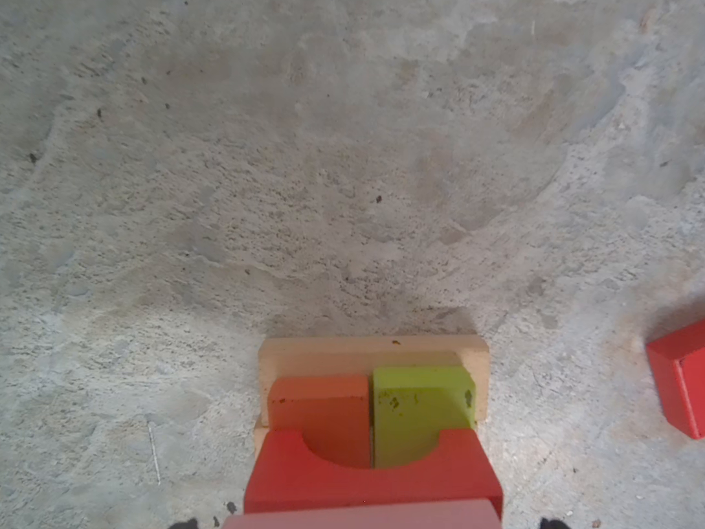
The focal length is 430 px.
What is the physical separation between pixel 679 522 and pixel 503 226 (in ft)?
0.441

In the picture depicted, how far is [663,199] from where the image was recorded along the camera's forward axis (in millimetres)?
143

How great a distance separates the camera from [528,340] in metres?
0.150

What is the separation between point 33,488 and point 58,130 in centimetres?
11.8

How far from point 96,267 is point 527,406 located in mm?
155

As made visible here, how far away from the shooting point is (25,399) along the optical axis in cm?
15.4

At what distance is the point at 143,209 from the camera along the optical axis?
0.144 meters

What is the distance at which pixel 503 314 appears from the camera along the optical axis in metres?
0.148

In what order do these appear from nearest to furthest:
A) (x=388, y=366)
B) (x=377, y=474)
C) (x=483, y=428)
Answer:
(x=377, y=474), (x=388, y=366), (x=483, y=428)

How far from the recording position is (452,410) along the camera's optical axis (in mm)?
122

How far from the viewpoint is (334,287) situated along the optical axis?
0.147 m

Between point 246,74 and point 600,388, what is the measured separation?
0.516 feet

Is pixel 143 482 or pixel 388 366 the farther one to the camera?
pixel 143 482

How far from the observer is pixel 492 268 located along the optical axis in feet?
0.479

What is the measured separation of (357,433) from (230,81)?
4.19 inches

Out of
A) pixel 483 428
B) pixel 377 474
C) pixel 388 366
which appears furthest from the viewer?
pixel 483 428

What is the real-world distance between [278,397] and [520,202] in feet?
0.317

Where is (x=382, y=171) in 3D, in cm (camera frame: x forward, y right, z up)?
(14.3, 1.0, 2.7)

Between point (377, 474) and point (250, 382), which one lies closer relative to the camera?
point (377, 474)

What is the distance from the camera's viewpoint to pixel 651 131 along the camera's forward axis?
14.0 cm

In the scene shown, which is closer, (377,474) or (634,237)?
(377,474)

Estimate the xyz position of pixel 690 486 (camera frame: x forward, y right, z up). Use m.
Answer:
(0.159, 0.132, -0.081)

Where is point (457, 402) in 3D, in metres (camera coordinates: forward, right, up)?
(0.122, 0.030, -0.038)
